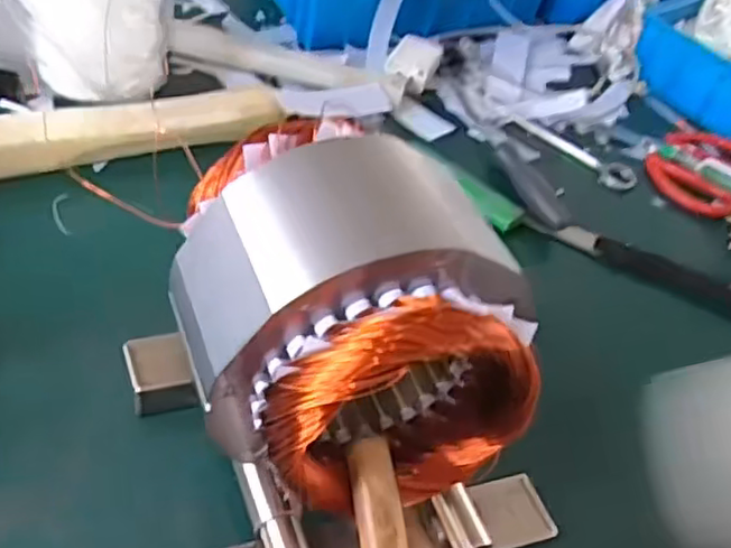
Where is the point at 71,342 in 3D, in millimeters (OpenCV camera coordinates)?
(-185, 43, 441)

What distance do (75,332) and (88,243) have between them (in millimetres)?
78

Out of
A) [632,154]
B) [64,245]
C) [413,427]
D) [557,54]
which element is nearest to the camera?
[413,427]

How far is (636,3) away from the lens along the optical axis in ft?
2.50

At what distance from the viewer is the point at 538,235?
1.997 ft

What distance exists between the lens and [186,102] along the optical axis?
1.940ft

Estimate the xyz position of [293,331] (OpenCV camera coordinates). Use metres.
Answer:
(-0.029, 0.023, 0.288)

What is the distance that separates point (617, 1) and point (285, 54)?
0.33m

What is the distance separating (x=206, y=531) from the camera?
14.22 inches

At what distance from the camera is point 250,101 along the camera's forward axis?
0.60 metres

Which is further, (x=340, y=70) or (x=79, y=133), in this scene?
(x=340, y=70)

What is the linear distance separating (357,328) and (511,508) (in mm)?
171

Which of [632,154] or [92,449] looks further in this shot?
[632,154]

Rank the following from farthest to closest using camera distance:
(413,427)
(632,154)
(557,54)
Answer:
(557,54), (632,154), (413,427)

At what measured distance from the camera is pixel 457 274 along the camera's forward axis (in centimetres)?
31.5

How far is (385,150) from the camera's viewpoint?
334 mm

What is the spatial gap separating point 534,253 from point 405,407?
28.6 centimetres

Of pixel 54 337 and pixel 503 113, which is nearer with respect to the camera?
pixel 54 337

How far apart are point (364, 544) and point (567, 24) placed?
2.126 ft

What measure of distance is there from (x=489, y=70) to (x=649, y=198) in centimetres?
20.0

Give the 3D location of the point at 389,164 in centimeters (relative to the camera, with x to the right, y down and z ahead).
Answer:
(0.9, -4.7, 33.2)

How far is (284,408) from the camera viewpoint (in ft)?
0.90

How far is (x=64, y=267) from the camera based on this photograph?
18.95 inches
